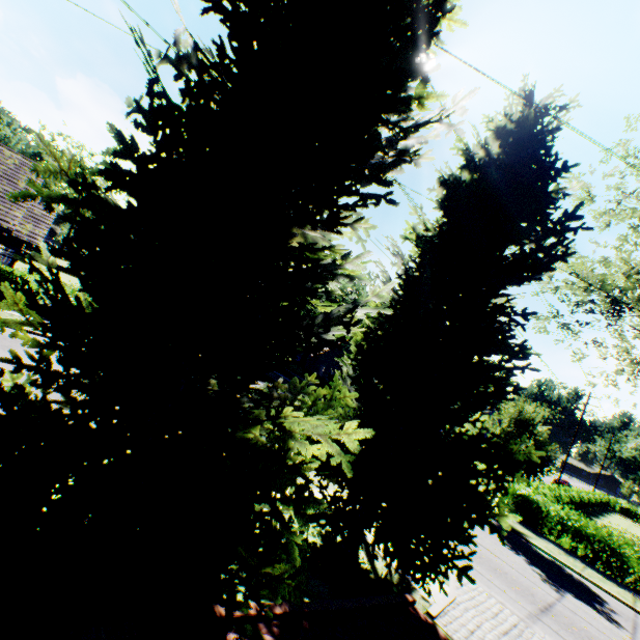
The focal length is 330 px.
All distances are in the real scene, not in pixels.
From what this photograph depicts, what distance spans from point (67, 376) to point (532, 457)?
26.2 feet

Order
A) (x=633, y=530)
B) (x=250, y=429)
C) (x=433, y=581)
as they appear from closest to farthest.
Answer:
1. (x=250, y=429)
2. (x=433, y=581)
3. (x=633, y=530)

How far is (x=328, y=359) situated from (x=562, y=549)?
109ft

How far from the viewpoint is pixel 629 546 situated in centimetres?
1659

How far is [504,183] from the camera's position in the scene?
7.65m

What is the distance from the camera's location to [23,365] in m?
4.16

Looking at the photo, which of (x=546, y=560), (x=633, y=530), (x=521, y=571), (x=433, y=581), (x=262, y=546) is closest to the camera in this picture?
(x=262, y=546)

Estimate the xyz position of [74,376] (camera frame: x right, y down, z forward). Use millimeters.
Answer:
(-3230, 740, 4330)

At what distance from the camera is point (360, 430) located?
414cm

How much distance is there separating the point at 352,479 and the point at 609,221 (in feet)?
76.4

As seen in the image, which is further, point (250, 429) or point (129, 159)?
point (250, 429)

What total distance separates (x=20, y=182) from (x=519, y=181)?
84.4 ft

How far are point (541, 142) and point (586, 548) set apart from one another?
800 inches

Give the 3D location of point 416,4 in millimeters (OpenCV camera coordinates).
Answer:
(1280, -4178, 4413)

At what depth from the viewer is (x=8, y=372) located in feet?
15.2

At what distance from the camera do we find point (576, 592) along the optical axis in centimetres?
1234

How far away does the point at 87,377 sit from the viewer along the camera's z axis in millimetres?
4386

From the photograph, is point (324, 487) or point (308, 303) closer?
point (308, 303)

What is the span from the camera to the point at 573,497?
31.1 metres

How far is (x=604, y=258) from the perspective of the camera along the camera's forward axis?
57.2 feet

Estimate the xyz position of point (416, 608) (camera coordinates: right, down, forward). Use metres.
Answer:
(2.10, 6.28, 7.25)

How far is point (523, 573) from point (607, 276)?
16604 mm

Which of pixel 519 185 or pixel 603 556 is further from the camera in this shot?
pixel 603 556
